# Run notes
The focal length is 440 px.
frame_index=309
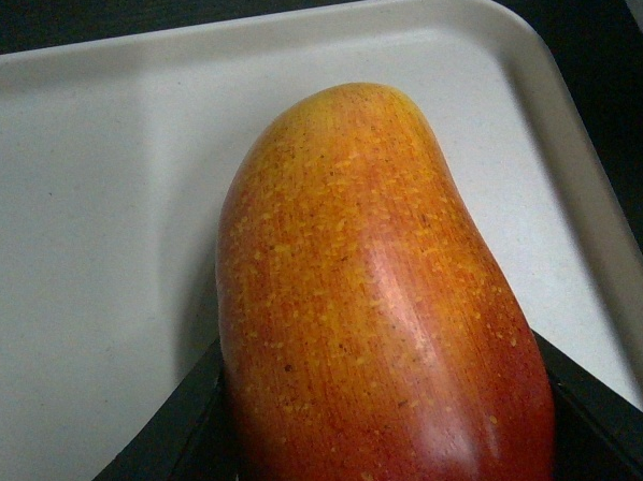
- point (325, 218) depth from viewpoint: 2.7 in.
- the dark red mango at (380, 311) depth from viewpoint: 2.4 in.
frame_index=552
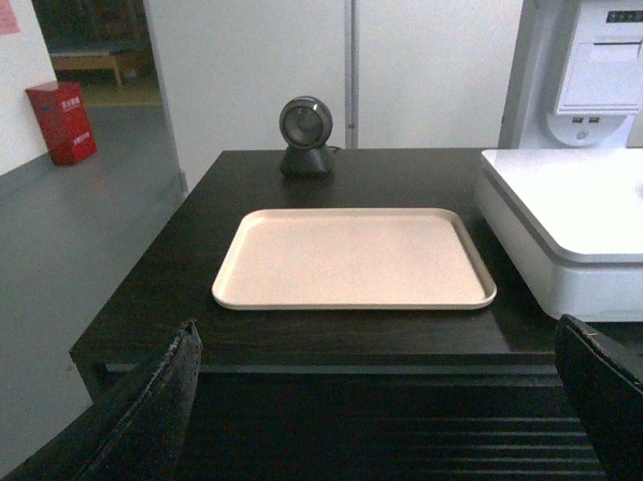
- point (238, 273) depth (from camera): 19.8 in.
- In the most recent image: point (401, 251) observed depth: 20.9 in.
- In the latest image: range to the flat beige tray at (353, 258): 20.6 in.
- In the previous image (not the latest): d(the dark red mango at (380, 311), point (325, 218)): 0.7 in.
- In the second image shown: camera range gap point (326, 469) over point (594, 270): 3.8 in.
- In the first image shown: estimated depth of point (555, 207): 5.0 in.
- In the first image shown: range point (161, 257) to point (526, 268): 4.1 in.
